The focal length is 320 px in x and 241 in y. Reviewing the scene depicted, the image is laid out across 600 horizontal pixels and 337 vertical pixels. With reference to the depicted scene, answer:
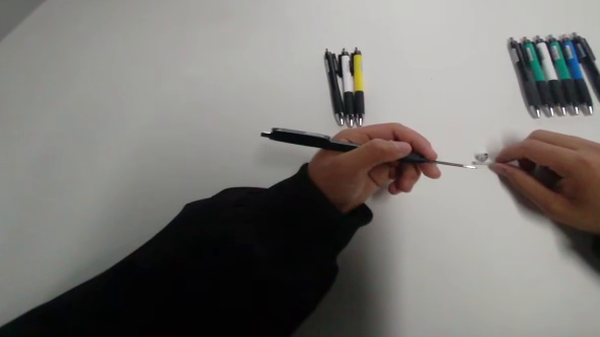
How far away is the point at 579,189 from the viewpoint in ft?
0.69

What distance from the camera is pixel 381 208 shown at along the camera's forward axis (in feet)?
1.02

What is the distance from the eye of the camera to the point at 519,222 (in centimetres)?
27.1

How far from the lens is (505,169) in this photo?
0.27 m

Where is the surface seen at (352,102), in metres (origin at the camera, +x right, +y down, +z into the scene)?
(0.055, -0.093, 0.338)

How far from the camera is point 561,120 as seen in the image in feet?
0.90

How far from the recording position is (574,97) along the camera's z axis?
0.879 ft

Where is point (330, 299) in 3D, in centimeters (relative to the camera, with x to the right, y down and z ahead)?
(2.6, 11.7, 27.7)

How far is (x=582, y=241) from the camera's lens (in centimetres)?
24.8

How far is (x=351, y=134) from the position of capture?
0.26 m

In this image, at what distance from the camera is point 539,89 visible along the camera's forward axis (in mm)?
279
